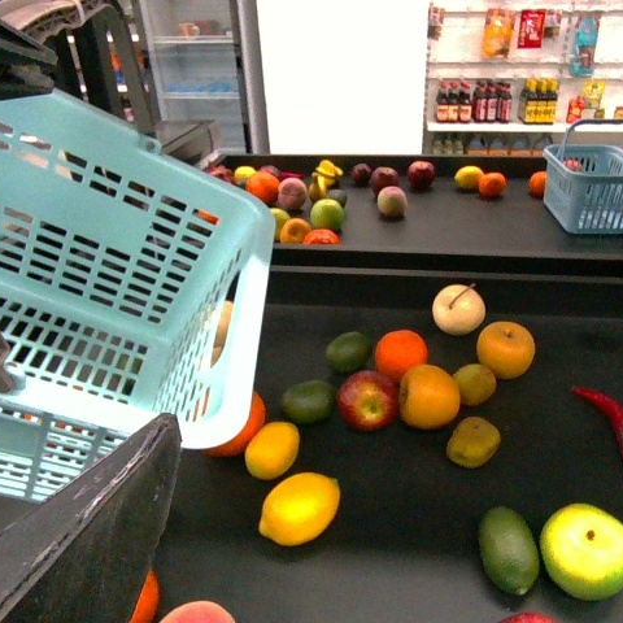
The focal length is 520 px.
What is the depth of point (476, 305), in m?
0.87
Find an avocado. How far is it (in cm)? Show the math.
Location: (508, 549)
Endpoints: (482, 560), (535, 542)
Size in the image = sqrt((535 - 482)**2 + (560 - 542)**2) = 56 px
Actual size ~ 5.5 cm
Depth = focal length * actual size / size in the image = 520 * 5.5 / 56 = 51.1 cm
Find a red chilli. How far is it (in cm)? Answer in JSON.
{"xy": [602, 406], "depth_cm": 71.7}
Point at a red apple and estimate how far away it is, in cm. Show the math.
Location: (367, 399)
Endpoints: (367, 370), (367, 431)
Size in the image = 431 - 370 = 61 px
Actual size ~ 7.9 cm
Depth = focal length * actual size / size in the image = 520 * 7.9 / 61 = 67.3 cm
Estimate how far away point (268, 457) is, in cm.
59.9
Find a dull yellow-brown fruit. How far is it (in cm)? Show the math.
Location: (473, 443)
Endpoints: (457, 465), (488, 421)
Size in the image = sqrt((488 - 457)**2 + (465 - 421)**2) = 54 px
Actual size ~ 6.8 cm
Depth = focal length * actual size / size in the image = 520 * 6.8 / 54 = 65.5 cm
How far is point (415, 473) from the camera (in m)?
0.63
